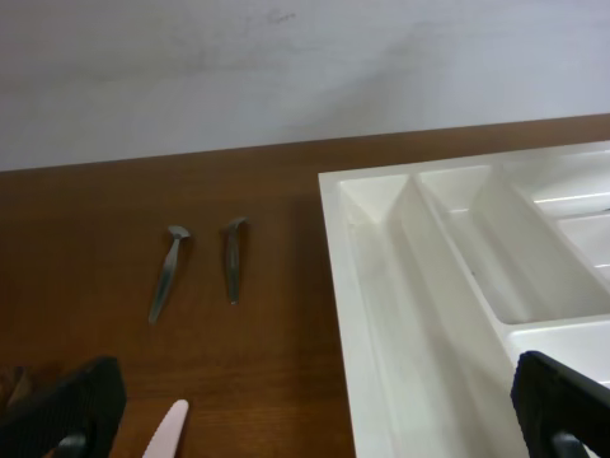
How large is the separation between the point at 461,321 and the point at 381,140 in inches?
13.88

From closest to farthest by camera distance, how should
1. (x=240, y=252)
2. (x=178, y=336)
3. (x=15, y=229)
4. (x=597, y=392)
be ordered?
(x=597, y=392)
(x=178, y=336)
(x=240, y=252)
(x=15, y=229)

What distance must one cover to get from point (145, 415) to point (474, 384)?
218 mm

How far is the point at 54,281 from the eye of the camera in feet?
1.32

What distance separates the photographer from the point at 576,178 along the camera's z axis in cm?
40.2

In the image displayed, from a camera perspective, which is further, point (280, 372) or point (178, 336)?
point (178, 336)

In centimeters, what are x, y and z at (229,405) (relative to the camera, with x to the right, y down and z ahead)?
(-5.0, 11.6, 27.3)

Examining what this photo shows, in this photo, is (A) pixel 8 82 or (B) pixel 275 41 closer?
(B) pixel 275 41

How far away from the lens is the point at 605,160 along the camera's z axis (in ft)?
1.29

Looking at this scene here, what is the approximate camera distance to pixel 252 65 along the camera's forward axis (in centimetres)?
56.0

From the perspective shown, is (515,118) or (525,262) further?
(515,118)

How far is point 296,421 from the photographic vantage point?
0.26 meters

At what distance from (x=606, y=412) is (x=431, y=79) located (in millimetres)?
569

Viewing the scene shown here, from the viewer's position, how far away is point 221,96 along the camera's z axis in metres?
0.58

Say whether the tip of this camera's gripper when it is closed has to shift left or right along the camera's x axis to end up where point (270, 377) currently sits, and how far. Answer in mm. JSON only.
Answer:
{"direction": "left", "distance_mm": 27}

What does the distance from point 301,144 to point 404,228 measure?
0.26 metres

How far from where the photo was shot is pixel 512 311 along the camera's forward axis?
0.31m

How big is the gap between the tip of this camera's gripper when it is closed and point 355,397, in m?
0.13

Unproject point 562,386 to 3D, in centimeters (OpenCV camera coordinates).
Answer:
(4.9, 3.0, 7.5)

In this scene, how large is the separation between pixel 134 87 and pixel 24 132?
186 millimetres

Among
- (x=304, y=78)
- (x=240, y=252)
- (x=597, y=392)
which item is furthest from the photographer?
(x=304, y=78)

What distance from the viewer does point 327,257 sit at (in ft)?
1.27

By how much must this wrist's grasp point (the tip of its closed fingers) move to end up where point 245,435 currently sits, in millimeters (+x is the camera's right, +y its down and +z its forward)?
(-39, 93, 159)

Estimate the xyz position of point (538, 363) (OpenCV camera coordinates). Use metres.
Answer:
(0.049, 0.028, 0.084)

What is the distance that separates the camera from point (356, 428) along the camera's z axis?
0.20 meters

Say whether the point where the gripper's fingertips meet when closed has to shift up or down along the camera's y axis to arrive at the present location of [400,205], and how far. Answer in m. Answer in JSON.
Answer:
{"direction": "up", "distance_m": 0.058}

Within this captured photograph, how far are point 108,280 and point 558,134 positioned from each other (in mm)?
578
